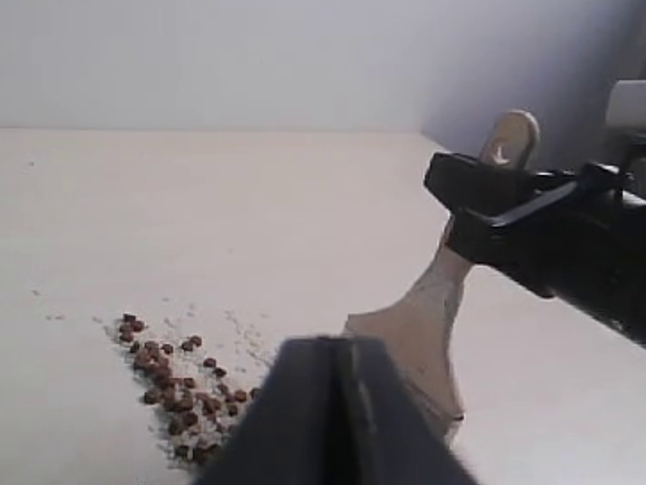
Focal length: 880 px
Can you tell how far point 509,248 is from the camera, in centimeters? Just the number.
40

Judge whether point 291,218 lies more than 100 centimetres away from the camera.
No.

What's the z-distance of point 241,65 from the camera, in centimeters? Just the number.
86

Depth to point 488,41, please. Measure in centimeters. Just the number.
114

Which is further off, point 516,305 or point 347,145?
point 347,145

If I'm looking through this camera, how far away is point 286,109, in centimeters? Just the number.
94

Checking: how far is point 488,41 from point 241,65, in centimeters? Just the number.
42

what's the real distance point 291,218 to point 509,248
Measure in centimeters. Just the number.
38

